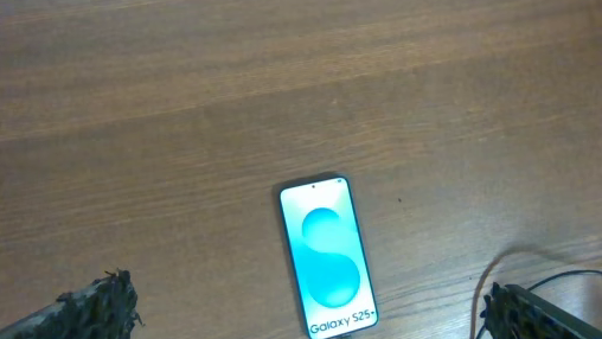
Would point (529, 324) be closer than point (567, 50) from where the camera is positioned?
Yes

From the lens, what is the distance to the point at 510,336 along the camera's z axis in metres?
0.088

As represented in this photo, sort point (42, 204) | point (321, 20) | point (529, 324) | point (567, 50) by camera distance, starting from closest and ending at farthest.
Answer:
point (529, 324) → point (42, 204) → point (321, 20) → point (567, 50)

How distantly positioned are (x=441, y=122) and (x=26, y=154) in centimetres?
43.5

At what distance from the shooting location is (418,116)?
440 mm

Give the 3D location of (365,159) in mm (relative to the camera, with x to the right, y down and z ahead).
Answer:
(72, -11, 425)

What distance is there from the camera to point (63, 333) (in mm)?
73

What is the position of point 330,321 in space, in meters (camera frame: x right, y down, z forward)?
(0.030, 0.155, 0.391)

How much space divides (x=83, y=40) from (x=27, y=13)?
59 millimetres

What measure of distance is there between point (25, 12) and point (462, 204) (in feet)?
1.657

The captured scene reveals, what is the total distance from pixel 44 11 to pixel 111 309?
42.4 centimetres

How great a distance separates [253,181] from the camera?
406 millimetres

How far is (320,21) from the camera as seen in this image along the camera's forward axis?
1.433 feet

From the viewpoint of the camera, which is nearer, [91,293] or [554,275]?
[91,293]

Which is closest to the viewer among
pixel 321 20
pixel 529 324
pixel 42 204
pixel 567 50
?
pixel 529 324

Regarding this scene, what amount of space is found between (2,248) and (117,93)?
179mm

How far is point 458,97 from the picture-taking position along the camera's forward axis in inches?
17.68

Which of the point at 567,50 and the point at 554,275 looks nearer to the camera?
the point at 554,275

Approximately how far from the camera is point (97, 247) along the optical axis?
0.379m

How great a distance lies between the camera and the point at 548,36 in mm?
477

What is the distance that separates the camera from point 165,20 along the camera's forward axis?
413mm

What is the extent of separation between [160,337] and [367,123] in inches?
11.97

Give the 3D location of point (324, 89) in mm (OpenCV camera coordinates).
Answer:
(26, -89, 428)
